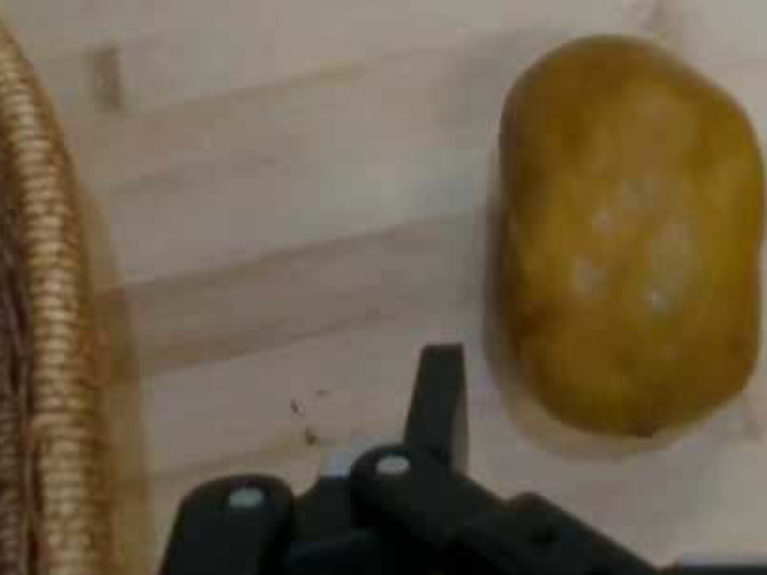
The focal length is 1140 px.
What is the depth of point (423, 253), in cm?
29.0
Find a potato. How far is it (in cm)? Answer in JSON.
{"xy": [628, 234], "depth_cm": 23.4}
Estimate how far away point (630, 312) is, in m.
0.230
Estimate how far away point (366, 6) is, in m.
0.314
